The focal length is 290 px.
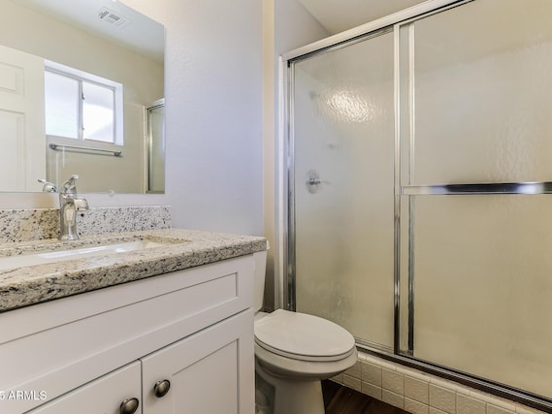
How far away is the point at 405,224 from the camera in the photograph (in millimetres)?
1529

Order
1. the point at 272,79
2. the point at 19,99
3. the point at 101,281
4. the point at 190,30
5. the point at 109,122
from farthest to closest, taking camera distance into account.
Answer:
the point at 272,79 > the point at 190,30 > the point at 109,122 > the point at 19,99 > the point at 101,281

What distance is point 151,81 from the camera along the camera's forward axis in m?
1.20

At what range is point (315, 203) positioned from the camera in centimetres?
184

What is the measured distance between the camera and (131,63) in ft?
3.80

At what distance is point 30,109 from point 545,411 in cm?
212

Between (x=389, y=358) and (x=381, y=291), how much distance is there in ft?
1.14

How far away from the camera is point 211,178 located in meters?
1.40

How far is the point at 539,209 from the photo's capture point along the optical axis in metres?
1.21

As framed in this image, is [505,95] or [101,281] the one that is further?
[505,95]

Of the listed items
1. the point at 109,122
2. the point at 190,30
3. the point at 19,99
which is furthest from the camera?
the point at 190,30

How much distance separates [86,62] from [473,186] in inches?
66.1

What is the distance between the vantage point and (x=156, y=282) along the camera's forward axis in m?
0.62

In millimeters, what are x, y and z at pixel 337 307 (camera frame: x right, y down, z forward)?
(384, 630, 1801)

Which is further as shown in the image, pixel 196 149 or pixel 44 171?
pixel 196 149

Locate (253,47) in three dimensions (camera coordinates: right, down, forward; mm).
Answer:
(-124, -905, 1662)

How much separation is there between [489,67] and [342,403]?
5.80 ft

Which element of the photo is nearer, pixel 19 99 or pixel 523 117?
pixel 19 99

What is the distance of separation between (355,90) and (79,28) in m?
1.36

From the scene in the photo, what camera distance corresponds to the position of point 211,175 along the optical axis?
140cm

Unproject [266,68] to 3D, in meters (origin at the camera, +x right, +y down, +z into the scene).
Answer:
(-0.05, -0.82, 1.73)

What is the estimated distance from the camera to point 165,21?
123 centimetres

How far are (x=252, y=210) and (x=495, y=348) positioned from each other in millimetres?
1359
